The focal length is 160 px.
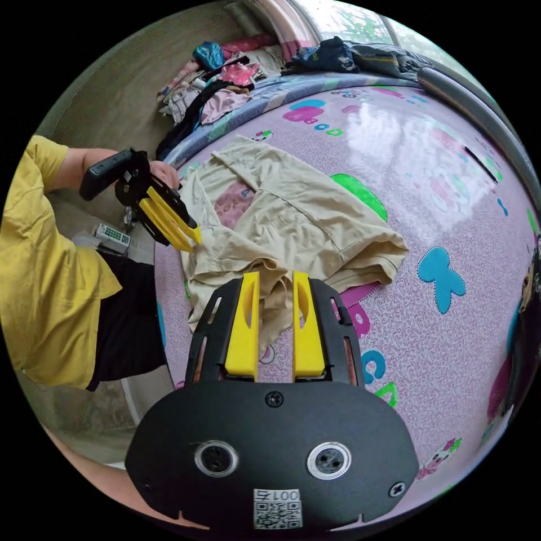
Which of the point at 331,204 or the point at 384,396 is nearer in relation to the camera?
the point at 384,396

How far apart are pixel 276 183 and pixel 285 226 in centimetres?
11.2

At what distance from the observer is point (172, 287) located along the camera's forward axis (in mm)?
365

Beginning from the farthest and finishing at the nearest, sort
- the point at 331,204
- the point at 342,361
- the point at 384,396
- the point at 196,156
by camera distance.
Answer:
the point at 196,156
the point at 331,204
the point at 384,396
the point at 342,361

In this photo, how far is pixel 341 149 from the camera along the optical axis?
11.56 inches

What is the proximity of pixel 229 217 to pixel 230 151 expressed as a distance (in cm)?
30.1

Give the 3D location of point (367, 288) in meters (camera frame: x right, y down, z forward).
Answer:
(0.140, 0.018, 0.212)

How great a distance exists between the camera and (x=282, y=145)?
37.2cm

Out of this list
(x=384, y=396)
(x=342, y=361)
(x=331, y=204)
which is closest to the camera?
(x=342, y=361)

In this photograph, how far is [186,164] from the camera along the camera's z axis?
0.596m

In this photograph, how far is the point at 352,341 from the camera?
6.8 centimetres

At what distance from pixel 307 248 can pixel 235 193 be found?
252 mm

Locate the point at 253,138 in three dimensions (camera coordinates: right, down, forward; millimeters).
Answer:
(-69, -498, 446)

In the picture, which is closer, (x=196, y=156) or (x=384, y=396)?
(x=384, y=396)

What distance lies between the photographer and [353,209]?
0.230 metres

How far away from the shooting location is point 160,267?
16.17 inches

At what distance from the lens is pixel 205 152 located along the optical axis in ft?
1.816

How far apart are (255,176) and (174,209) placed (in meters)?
0.226

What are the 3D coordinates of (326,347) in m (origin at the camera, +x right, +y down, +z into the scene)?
(0.024, 0.033, 0.067)

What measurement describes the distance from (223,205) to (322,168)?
253 millimetres

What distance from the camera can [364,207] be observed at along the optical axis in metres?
0.224

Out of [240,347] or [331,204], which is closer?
[240,347]

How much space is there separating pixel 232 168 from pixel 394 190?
0.425 meters
